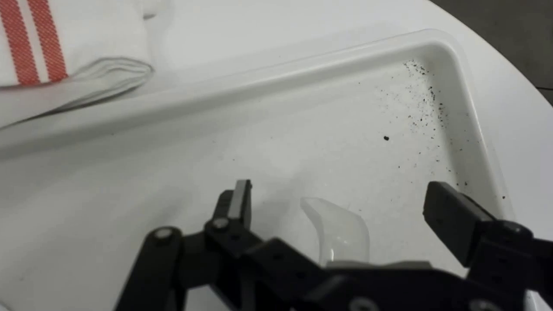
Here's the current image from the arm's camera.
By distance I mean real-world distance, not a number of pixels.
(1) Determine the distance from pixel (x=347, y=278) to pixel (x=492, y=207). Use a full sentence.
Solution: The real-world distance between pixel (x=347, y=278) and pixel (x=492, y=207) is approximately 9.4 inches.
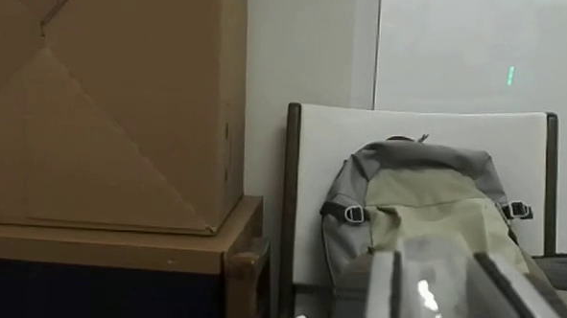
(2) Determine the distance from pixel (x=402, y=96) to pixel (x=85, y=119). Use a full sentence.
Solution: The real-world distance between pixel (x=402, y=96) and pixel (x=85, y=119) is approximately 39.7 inches.
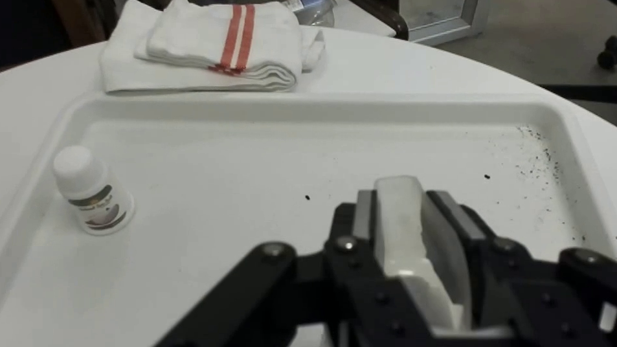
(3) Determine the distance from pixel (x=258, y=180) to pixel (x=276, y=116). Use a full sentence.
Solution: The real-world distance between pixel (x=258, y=180) and pixel (x=276, y=116) is approximately 2.8 inches.
